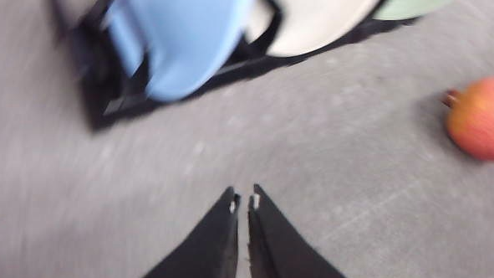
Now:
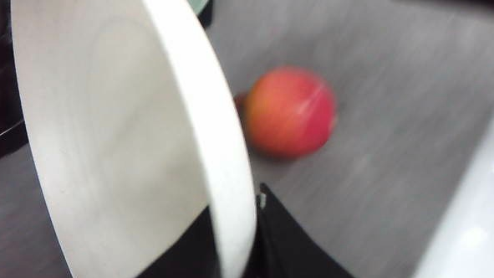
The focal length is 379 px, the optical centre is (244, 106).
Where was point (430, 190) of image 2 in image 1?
out of view
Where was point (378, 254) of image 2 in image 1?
out of view
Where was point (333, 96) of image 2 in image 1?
out of view
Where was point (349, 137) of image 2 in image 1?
out of view
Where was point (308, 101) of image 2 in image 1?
out of view
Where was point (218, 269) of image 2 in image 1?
on the gripper
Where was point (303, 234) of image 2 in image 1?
on the gripper
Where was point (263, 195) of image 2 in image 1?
on the gripper
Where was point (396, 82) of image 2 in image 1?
out of view
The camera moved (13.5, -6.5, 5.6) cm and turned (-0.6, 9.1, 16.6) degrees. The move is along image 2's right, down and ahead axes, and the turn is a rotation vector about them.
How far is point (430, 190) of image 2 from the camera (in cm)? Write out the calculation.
Same point in image 1: out of view, so can't triangulate
Depth by eye ≈ 35.9 cm
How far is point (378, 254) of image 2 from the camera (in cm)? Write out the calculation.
Same point in image 1: out of view, so can't triangulate
Depth by eye ≈ 31.6 cm
